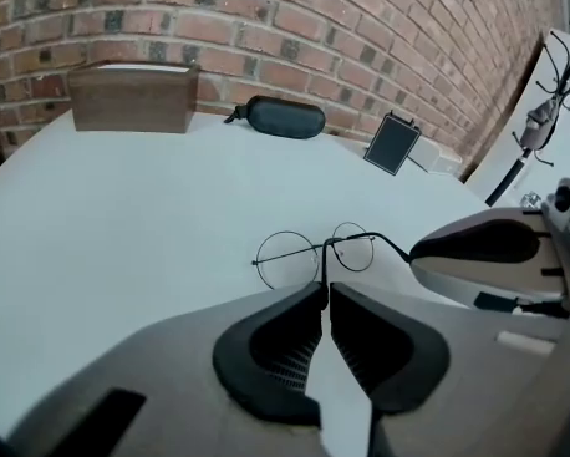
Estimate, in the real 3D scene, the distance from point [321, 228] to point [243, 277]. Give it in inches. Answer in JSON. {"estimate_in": 4.1}
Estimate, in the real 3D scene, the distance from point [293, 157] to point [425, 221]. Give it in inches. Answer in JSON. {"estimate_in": 10.5}
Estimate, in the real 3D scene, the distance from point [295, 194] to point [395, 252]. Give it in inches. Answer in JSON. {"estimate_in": 5.9}
